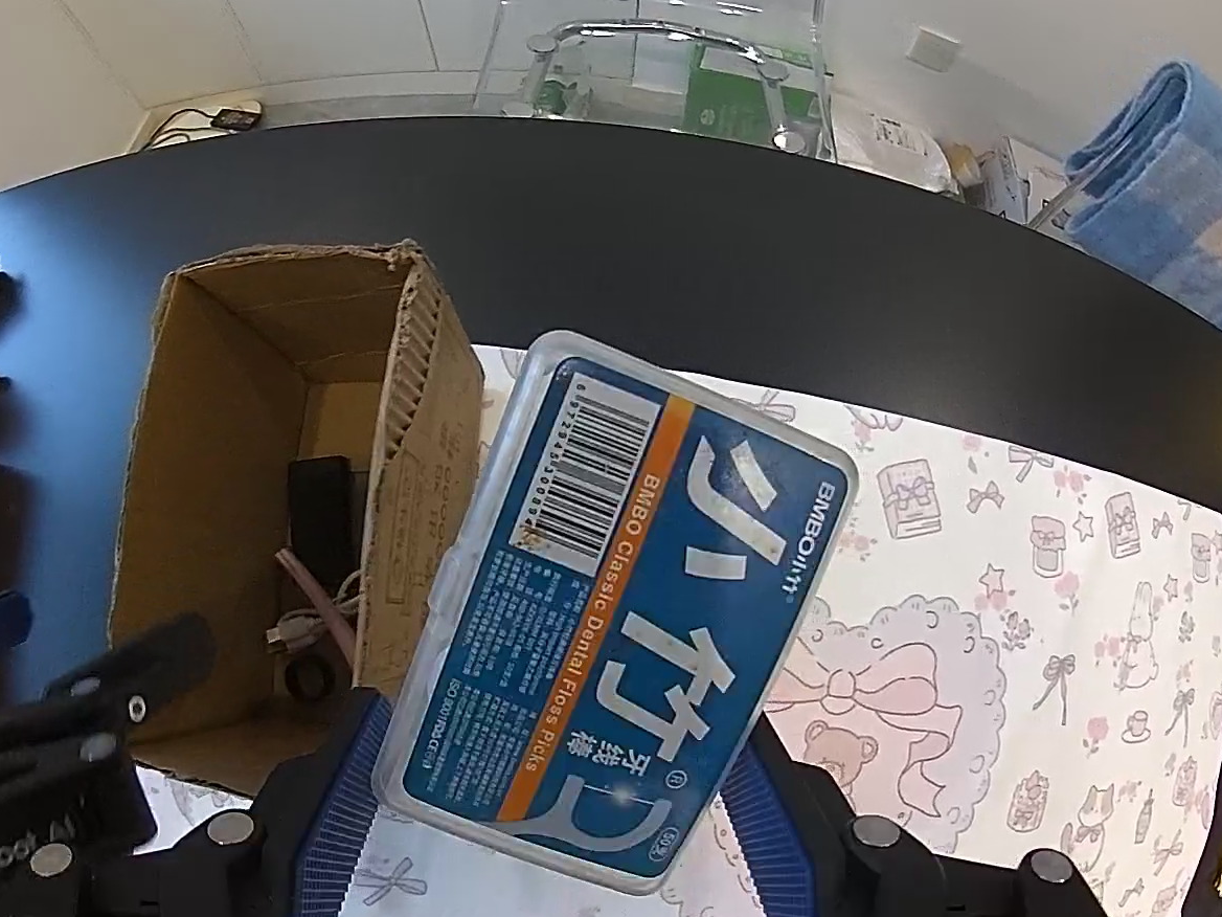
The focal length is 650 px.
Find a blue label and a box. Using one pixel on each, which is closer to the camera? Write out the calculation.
Blue label: at (659, 538), depth: about 9.0 cm
Box: at (281, 354), depth: about 29.8 cm
Depths: 9.0 < 29.8
Closer: blue label
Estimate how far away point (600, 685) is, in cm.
9.3
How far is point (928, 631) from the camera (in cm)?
30.3
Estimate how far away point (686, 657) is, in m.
0.092
